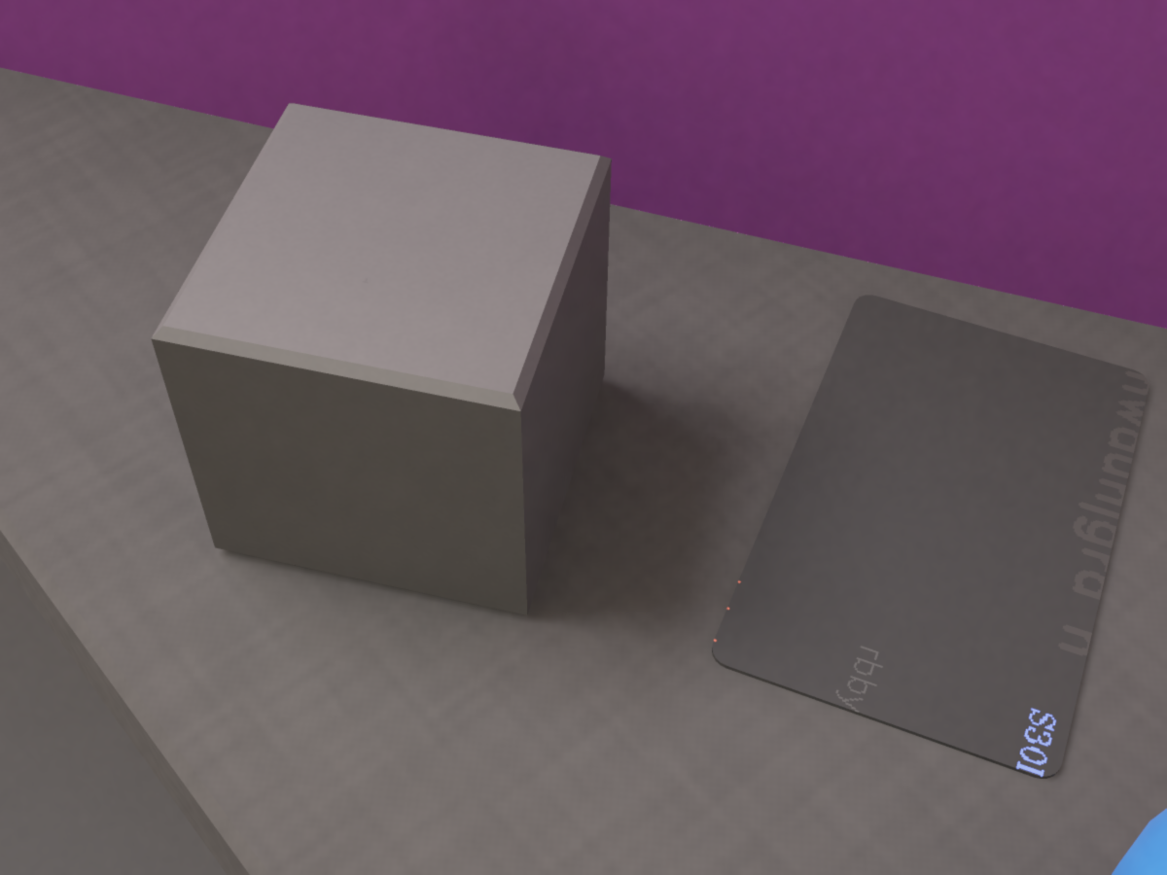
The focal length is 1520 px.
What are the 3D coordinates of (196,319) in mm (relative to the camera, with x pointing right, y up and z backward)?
(-53, 16, -206)

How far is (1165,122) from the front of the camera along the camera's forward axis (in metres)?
0.248

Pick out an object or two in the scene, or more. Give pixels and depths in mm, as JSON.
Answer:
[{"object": "cube", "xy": [395, 353], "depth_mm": 203}]

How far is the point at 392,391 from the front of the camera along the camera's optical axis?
0.202 m

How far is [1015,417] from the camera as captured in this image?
0.867 ft

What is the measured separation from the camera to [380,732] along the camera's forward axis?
0.225 meters

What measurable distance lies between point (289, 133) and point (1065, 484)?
139mm

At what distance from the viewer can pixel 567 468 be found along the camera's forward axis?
24.8 cm

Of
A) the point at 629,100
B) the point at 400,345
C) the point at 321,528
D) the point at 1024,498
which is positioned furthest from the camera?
the point at 629,100

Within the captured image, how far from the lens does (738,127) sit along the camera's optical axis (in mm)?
275

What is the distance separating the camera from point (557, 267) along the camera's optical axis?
21.4 centimetres

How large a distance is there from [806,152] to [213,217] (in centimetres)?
11.5

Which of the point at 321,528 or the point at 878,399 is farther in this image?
the point at 878,399

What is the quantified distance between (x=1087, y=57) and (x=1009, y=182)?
0.028 m

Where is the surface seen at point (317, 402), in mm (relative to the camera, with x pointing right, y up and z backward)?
(-36, 5, -208)

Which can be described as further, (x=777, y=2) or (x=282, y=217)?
(x=777, y=2)

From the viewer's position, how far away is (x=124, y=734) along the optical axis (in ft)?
3.958

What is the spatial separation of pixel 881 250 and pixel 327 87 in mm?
113
